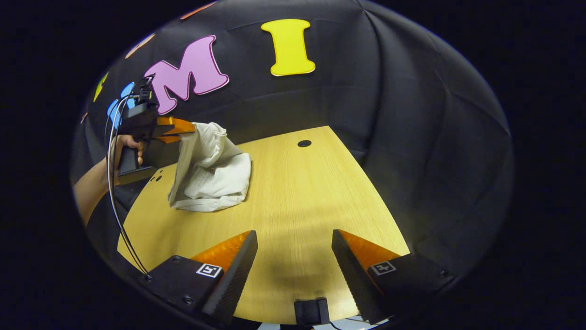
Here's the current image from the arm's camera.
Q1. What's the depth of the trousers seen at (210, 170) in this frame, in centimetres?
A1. 44.2 cm

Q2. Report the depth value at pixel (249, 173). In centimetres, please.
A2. 45.2 cm

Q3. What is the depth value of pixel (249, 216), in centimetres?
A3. 33.5 cm

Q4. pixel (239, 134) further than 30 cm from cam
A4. yes

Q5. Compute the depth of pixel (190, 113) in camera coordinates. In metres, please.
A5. 0.498 m

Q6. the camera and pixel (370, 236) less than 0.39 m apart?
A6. yes

